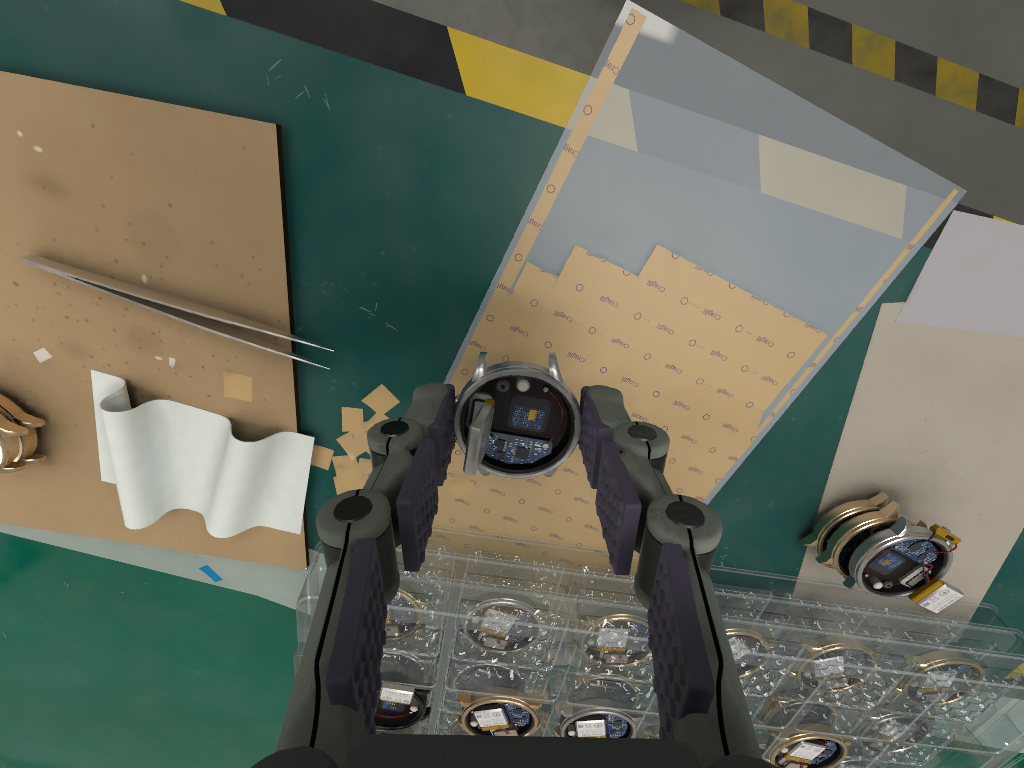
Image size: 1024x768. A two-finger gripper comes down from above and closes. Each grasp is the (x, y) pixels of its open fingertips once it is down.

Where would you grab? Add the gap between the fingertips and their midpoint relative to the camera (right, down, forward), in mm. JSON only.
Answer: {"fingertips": [[92, 455], [210, 470]], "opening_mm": 57, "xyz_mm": [-182, 40, 222]}

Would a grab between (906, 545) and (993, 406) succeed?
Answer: No

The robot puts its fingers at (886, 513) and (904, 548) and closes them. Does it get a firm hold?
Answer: No

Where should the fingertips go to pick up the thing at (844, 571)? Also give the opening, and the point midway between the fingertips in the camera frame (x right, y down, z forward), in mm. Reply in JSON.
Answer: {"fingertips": [[793, 566], [950, 507]], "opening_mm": 81, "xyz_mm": [193, 84, 239]}

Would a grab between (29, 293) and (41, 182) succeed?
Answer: No

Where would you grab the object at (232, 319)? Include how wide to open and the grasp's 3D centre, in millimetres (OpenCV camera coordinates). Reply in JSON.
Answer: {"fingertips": [[184, 337], [188, 274]], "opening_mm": 30, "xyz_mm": [-140, -33, 190]}

